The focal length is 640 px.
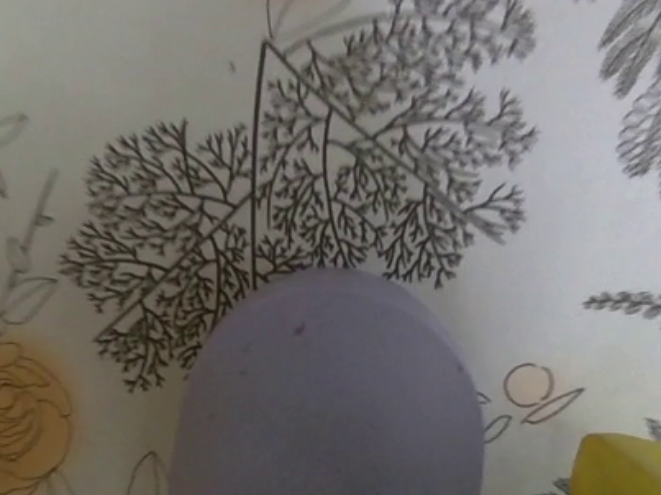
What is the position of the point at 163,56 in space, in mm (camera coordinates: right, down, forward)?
(-27, -31, 99)

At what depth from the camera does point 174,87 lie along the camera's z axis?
3.94 inches

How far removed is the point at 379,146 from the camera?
10.0cm

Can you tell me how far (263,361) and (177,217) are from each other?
0.113 feet

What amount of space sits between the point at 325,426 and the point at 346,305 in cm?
1.5

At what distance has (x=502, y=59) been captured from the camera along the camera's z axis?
0.322 feet

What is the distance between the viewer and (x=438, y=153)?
10.0 cm

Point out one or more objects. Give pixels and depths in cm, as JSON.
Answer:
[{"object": "lavender charging case", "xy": [320, 453], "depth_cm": 8.0}]

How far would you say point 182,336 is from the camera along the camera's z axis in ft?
0.348

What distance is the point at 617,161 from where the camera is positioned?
0.100 m

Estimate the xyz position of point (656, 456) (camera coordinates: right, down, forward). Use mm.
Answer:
(40, 26, 84)

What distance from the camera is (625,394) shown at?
105mm

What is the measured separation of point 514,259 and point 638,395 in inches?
1.14

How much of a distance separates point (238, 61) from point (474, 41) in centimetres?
3.6

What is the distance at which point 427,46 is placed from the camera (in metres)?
0.098
